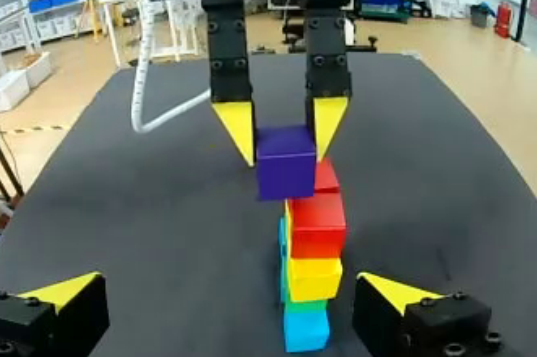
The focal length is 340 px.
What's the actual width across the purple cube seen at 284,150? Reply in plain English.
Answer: The purple cube seen at 284,150 is roughly 30 millimetres across.
